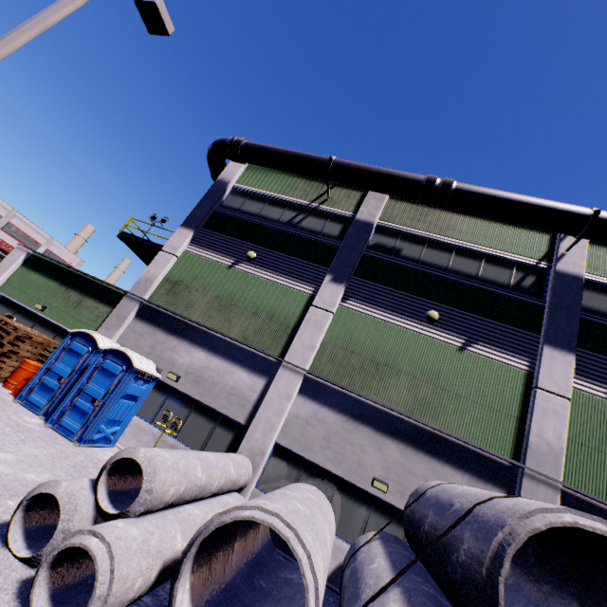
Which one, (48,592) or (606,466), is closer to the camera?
(48,592)

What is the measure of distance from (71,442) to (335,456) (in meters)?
7.98

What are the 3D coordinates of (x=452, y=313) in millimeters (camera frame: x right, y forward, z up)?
(5629, 11438, -375)

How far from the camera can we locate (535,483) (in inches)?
339

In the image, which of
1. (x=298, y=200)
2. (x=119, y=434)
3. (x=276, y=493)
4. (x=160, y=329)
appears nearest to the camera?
(x=276, y=493)

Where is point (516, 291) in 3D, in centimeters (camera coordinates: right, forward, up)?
(817, 1164, 45)

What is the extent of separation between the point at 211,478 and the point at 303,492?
216cm

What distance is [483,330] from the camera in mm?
10992

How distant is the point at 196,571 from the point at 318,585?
195 cm

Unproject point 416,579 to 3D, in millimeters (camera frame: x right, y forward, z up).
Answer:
(1825, 4887, -4436)

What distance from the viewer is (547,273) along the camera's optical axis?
11.8 metres

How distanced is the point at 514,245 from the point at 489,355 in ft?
16.6

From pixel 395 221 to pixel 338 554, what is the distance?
1243 centimetres

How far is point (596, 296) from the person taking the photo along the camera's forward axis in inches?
439

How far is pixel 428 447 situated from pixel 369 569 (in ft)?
16.1

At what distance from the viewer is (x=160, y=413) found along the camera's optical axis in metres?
11.3

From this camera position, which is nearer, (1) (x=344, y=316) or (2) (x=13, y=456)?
(2) (x=13, y=456)

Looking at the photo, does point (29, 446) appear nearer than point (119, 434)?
Yes

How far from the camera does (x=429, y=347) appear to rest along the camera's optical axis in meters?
11.0

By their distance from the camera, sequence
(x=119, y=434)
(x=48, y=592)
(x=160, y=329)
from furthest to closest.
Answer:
1. (x=160, y=329)
2. (x=119, y=434)
3. (x=48, y=592)

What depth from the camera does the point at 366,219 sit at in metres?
13.8

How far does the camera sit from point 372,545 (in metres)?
6.77

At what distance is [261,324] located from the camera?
12.3 m
